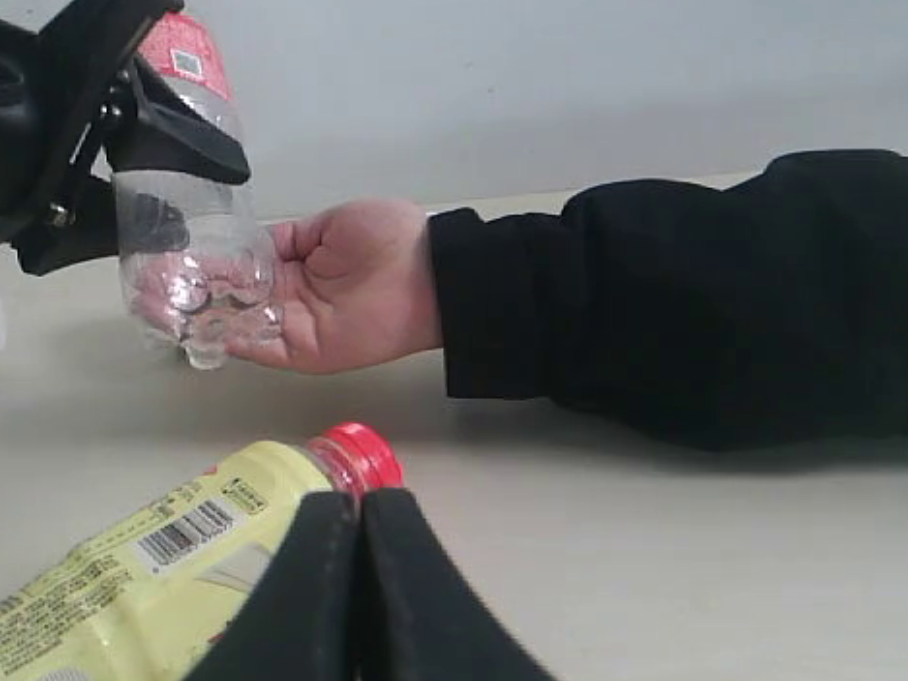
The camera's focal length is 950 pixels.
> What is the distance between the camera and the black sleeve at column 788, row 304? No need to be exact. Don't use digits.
fourteen inches
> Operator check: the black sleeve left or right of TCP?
right
